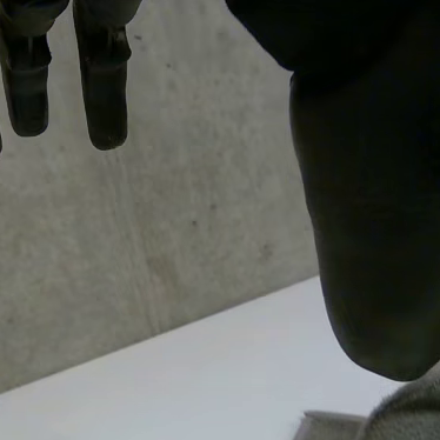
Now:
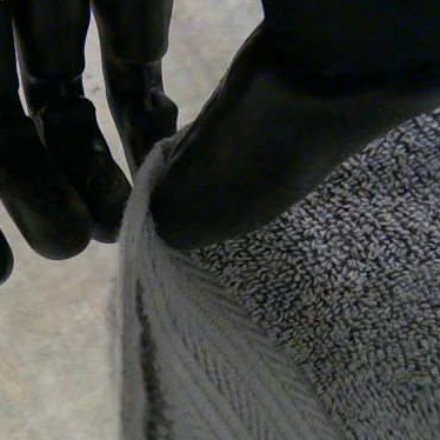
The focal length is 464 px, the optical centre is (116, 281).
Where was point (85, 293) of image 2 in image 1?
out of view
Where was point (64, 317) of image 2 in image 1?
out of view
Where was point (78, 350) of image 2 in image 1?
out of view
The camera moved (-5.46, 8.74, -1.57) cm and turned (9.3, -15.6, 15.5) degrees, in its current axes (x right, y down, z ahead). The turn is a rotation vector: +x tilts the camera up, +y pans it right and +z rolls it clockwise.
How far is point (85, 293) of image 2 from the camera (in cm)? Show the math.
Match in image 1: out of view, so can't triangulate
Depth ~ 66.6 cm
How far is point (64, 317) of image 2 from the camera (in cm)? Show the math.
Match in image 1: out of view, so can't triangulate
Depth ~ 66.5 cm
